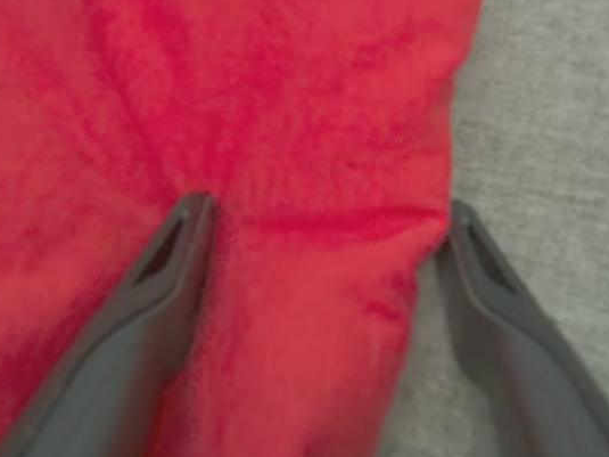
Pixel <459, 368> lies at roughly 9 centimeters from the camera.
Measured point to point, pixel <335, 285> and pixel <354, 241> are 1 centimeter apart.
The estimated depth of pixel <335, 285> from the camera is 9 centimeters.
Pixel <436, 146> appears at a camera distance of 10 centimeters.
